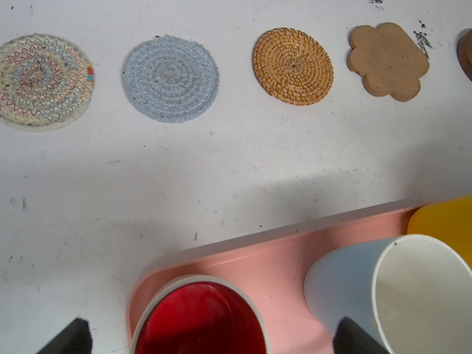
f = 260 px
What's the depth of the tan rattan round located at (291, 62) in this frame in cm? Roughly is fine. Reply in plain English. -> The tan rattan round located at (291, 62) lies at roughly 32 cm from the camera.
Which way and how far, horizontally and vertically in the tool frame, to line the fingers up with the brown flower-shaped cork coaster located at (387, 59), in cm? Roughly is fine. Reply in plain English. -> To center the brown flower-shaped cork coaster located at (387, 59) on the tool axis, the gripper moves 25 cm right and 7 cm up.
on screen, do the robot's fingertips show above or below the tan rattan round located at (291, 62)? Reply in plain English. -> The robot's fingertips appear below the tan rattan round located at (291, 62) in the image.
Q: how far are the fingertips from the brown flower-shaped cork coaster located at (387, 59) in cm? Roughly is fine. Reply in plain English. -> The gap between the jaw tips and the brown flower-shaped cork coaster located at (387, 59) is about 41 cm.
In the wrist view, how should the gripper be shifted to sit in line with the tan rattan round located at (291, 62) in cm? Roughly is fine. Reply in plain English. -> Centering the claw on the tan rattan round located at (291, 62) means moving it 10 cm right and 7 cm up.
